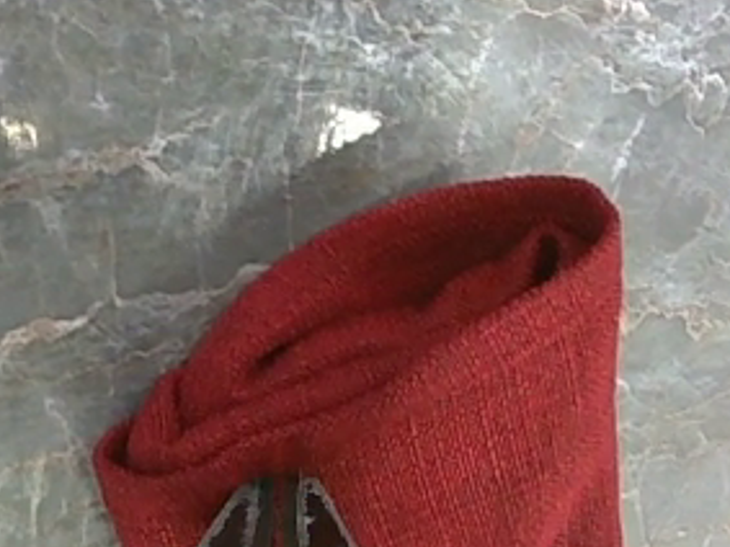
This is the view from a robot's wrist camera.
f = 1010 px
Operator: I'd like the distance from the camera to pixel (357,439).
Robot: about 142mm
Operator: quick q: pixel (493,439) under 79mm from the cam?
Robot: no
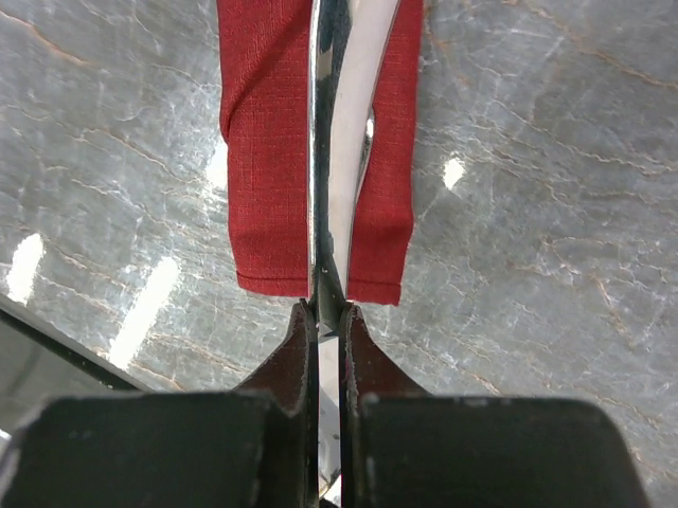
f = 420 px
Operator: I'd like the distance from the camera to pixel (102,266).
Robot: about 266mm
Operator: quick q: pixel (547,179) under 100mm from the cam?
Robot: no
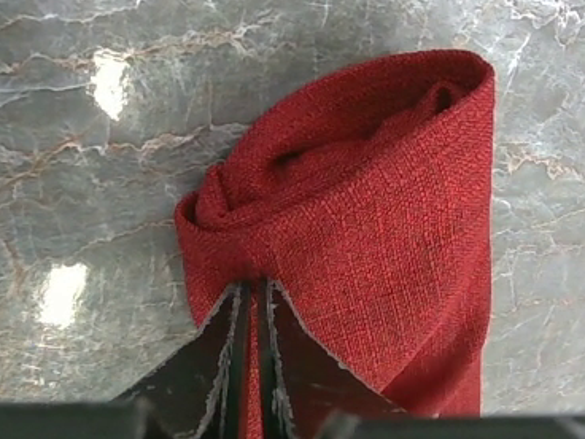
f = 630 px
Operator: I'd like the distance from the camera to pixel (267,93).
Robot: about 150mm
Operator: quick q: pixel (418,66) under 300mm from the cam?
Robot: yes
